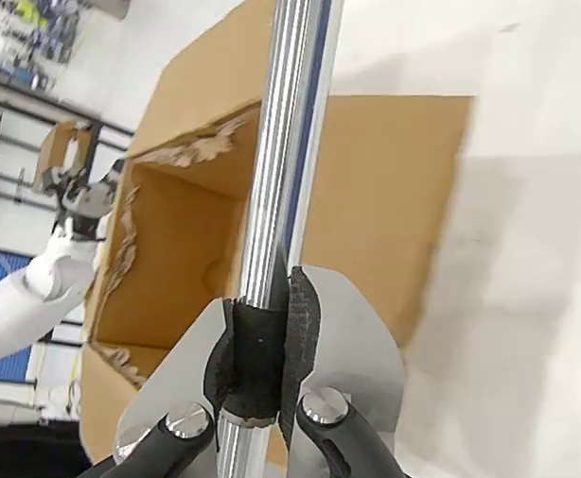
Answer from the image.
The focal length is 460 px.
1. What's the z-distance of the rod located at (297,93) from the camera? (Unit: m) Leave out the unit.
0.124
2. Quick one: depth of the box located at (177,227)? (Unit: m) Leave out the unit.
0.572
3. The spot at (211,289) is it farther from camera than the spot at (392,179)?
Yes.
4. Relative to the camera, is the spot at (487,329) nearer than the spot at (185,396)?
No.
5. The spot at (348,209) or the spot at (345,355), which one's closer?
spot at (345,355)
6. Depth of the spot at (388,283) from the viewer? (Unit: m) Leave out the unit.
0.260
